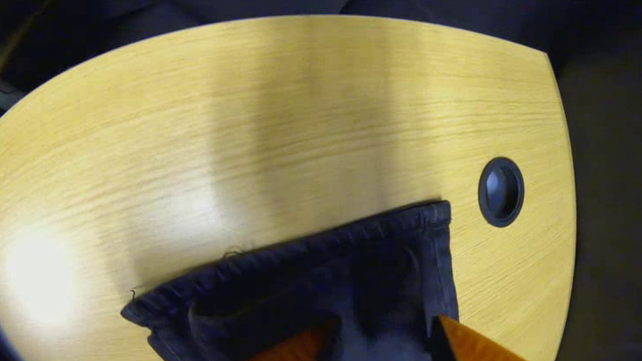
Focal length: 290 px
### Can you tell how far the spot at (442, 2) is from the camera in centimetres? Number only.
30.1

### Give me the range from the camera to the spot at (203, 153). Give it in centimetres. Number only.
14.1

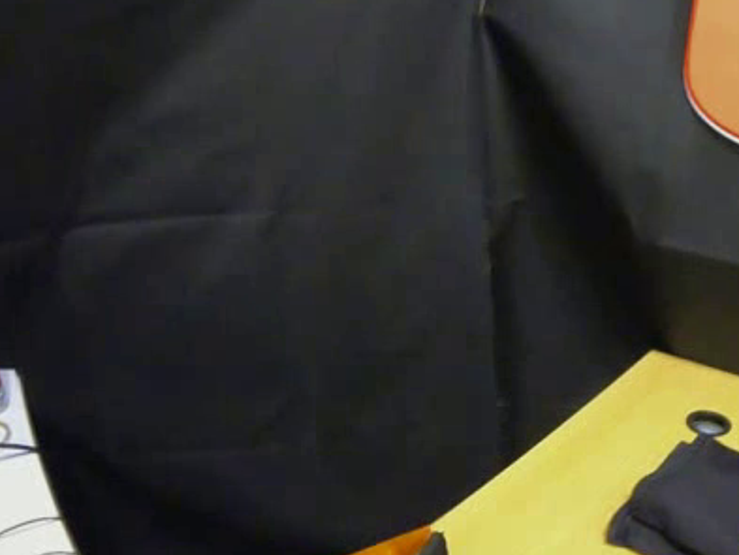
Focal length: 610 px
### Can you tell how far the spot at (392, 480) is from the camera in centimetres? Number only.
91.1

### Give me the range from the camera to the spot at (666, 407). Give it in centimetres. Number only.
64.9

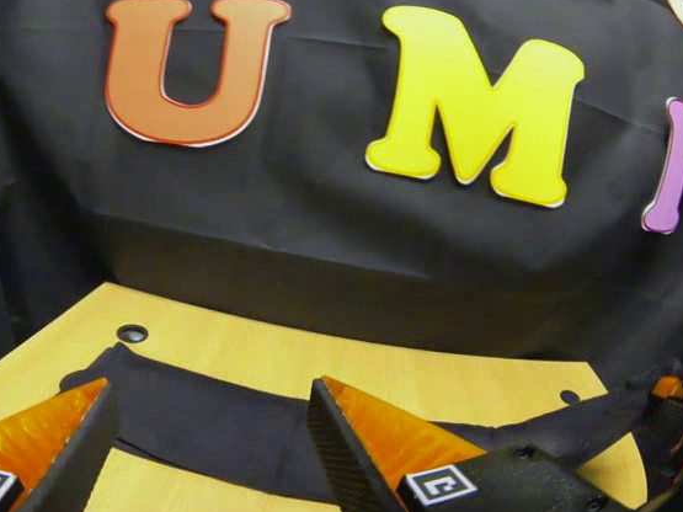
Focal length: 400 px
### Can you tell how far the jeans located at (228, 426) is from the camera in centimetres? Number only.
44.8

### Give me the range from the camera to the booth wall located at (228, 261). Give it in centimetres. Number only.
63.6

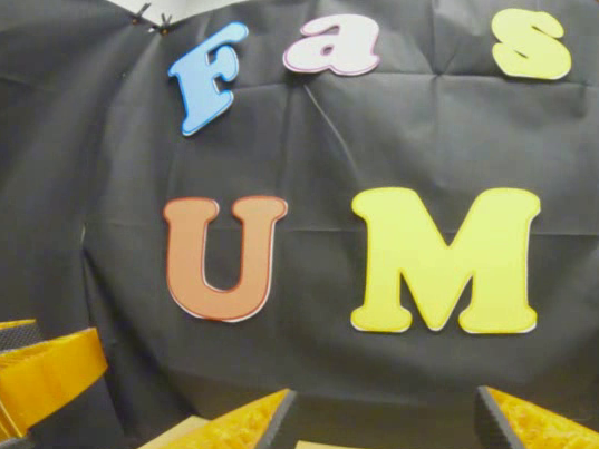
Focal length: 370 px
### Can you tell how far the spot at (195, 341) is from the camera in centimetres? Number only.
76.0

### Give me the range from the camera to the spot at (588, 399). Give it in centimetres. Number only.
48.6

